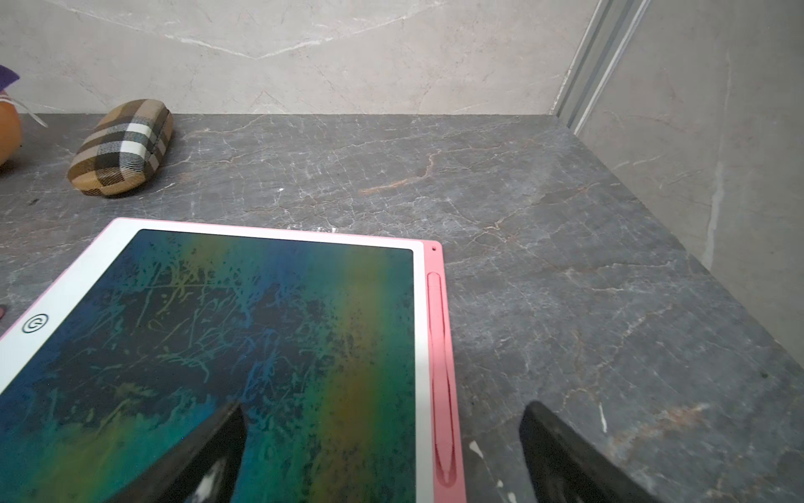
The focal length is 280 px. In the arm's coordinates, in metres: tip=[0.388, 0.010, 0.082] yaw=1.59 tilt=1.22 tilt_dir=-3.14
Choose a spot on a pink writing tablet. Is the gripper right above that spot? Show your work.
Pink writing tablet: at (260, 326)
Going straight down, the gripper lands at: (387, 455)
Error right in the picture ~ -0.084 m
Error up in the picture ~ 0.065 m
Picture right, in the arm's axes = (cos(yaw), sin(yaw)) = (cos(1.59), sin(1.59)) = (-0.019, 1.000)
Picture up, in the arm's axes = (-sin(yaw), cos(yaw)) = (-1.000, -0.019)
Move = error right * picture right + error up * picture up = -0.084 * (-0.019, 1.000) + 0.065 * (-1.000, -0.019) = (-0.063, -0.085) m
Goal = tip + move = (0.388, 0.010) + (-0.063, -0.085) = (0.325, -0.075) m
Distance to move = sqrt((-0.063)**2 + (-0.085)**2) = 0.106 m
Lined up (within 0.02 m)? 0.106 >= 0.02, so no
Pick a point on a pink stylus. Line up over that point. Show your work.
Pink stylus: at (441, 357)
Going straight down, the gripper lands at: (387, 455)
Error right in the picture ~ 0.033 m
Error up in the picture ~ 0.049 m
Picture right, in the arm's axes = (cos(yaw), sin(yaw)) = (cos(1.59), sin(1.59)) = (-0.019, 1.000)
Picture up, in the arm's axes = (-sin(yaw), cos(yaw)) = (-1.000, -0.019)
Move = error right * picture right + error up * picture up = 0.033 * (-0.019, 1.000) + 0.049 * (-1.000, -0.019) = (-0.050, 0.032) m
Goal = tip + move = (0.388, 0.010) + (-0.050, 0.032) = (0.338, 0.042) m
Distance to move = sqrt((-0.050)**2 + 0.032**2) = 0.059 m
Already lined up (within 0.02 m)? 0.059 >= 0.02, so no
